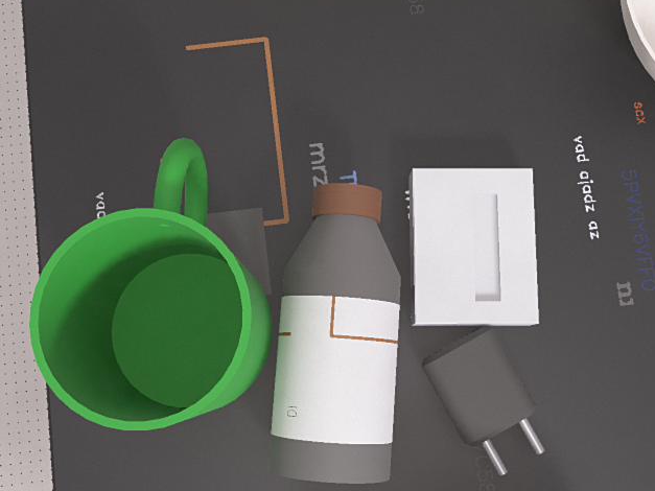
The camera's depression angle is 81°.
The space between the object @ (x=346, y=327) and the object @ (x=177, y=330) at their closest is 0.005 m.
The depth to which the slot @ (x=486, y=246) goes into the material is 0.003 m.
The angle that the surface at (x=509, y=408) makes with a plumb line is 90°.
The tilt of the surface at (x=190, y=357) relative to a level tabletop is 0°.
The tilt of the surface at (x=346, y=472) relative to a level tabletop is 15°.
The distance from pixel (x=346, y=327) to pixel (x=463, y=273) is 0.067 m.
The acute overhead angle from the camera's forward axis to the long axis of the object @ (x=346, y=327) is 7°.
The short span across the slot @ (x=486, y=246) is 0.011 m.
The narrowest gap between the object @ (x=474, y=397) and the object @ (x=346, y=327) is 0.015 m.
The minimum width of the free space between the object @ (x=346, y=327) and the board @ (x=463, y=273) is 0.008 m.
